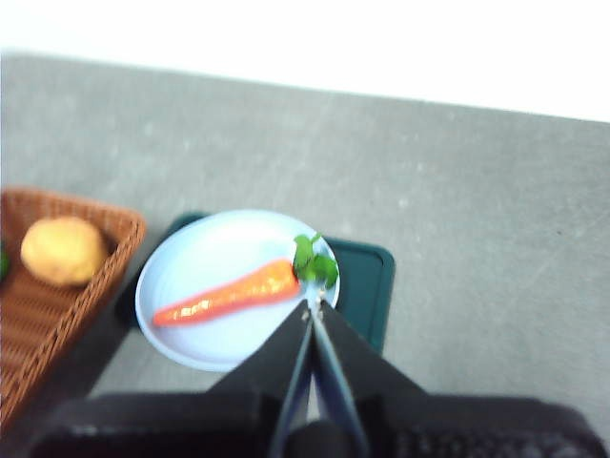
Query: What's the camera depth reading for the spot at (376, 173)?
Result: About 60.3 cm
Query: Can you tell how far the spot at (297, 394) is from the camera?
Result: About 9.4 cm
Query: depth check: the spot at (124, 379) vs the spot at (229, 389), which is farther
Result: The spot at (124, 379)
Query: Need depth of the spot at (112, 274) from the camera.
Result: About 39.5 cm
